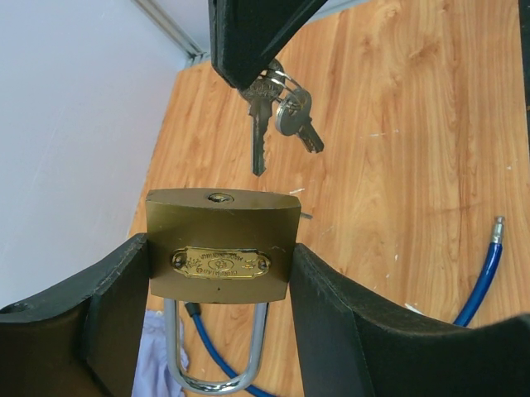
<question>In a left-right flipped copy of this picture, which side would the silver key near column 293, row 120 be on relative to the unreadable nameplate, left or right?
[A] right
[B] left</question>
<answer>B</answer>
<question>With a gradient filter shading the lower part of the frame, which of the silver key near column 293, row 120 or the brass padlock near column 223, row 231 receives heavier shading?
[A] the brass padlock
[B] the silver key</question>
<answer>A</answer>
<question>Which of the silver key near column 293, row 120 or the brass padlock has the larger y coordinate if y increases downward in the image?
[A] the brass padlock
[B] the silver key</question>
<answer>A</answer>
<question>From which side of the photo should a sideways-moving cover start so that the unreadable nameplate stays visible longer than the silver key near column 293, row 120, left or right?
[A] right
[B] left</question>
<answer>A</answer>
